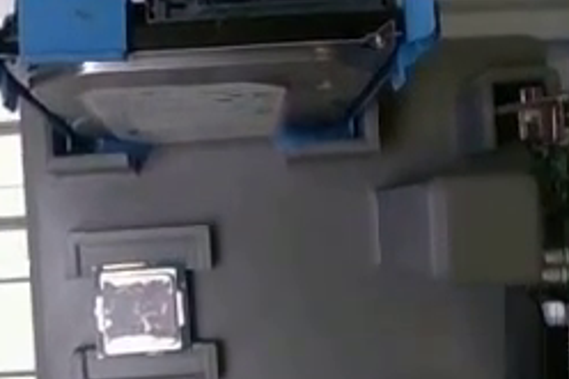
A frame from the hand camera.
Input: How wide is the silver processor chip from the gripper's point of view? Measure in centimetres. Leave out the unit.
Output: 3.6
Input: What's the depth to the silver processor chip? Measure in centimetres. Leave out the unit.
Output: 35.7
